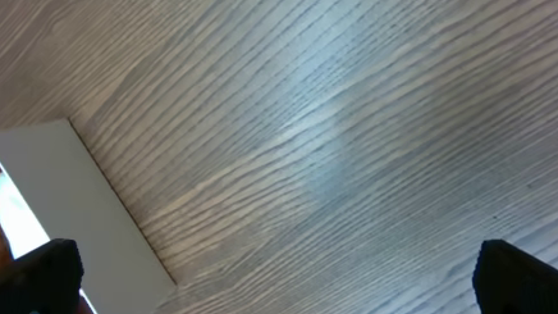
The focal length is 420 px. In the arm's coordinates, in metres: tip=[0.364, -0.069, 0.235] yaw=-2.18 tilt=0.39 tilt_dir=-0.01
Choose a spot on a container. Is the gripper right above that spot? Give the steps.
Container: pixel (109, 217)
Spot straight below the gripper: (343, 122)
Error right in the image ~ -0.202 m
Error up in the image ~ -0.088 m
Image right, in the arm's axes = (cos(yaw), sin(yaw)) = (cos(-2.18), sin(-2.18)) = (-0.572, -0.820)
Image up, in the arm's axes = (-sin(yaw), cos(yaw)) = (0.820, -0.572)
Move = error right * image right + error up * image up = -0.202 * (-0.572, -0.820) + (-0.088) * (0.820, -0.572) = (0.043, 0.216) m
Target = tip + move = (0.364, -0.069) + (0.043, 0.216) = (0.407, 0.147) m
Distance to move = sqrt(0.043**2 + 0.216**2) = 0.220 m
Lined up (within 0.02 m)? 0.220 >= 0.02, so no
